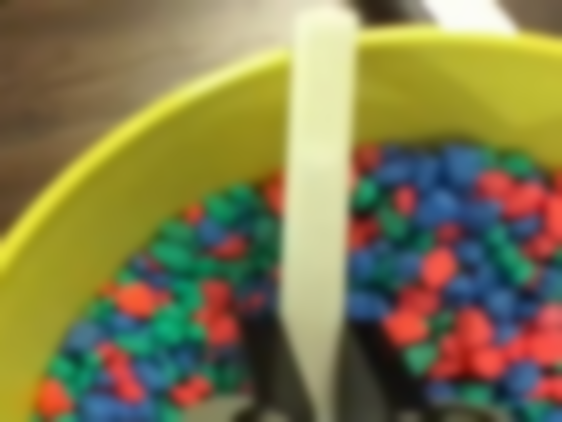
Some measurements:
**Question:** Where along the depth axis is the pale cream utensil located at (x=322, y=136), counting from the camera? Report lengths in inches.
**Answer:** 6.6 inches

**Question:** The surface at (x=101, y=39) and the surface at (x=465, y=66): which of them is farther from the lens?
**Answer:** The surface at (x=101, y=39)

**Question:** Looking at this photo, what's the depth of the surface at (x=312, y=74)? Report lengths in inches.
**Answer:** 6.6 inches

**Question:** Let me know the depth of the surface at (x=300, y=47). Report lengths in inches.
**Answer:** 6.6 inches

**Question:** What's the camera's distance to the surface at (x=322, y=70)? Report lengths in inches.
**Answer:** 6.6 inches

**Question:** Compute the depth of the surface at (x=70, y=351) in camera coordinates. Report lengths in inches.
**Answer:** 7.3 inches

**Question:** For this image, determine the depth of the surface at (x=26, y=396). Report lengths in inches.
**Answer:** 6.9 inches

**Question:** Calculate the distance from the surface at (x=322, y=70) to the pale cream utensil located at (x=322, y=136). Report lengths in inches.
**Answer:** 0.4 inches

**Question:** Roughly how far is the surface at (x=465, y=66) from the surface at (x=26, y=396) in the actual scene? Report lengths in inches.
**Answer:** 3.9 inches

